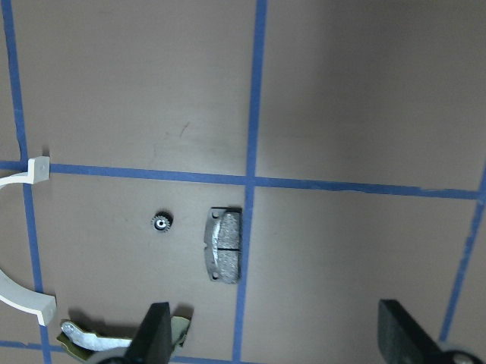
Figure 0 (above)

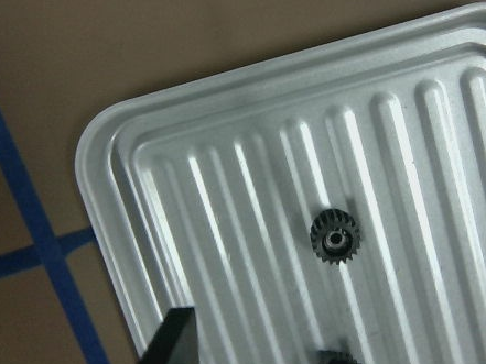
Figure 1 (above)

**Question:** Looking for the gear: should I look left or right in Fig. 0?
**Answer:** Left

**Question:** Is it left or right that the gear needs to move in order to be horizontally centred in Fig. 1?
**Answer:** Left

